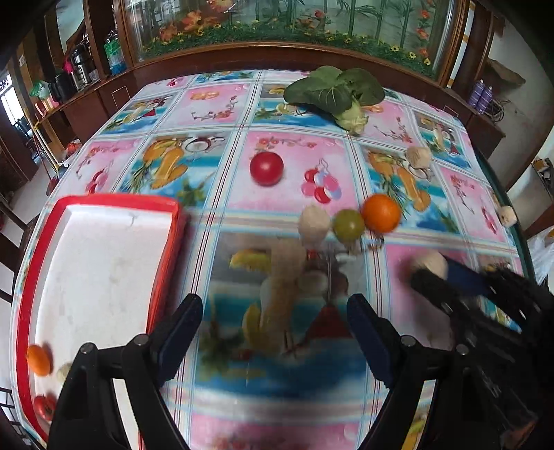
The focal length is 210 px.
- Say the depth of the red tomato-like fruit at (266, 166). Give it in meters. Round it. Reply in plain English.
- Roughly 0.18 m from the viewpoint.
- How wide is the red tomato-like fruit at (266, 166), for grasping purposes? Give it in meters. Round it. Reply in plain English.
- Just about 0.03 m.
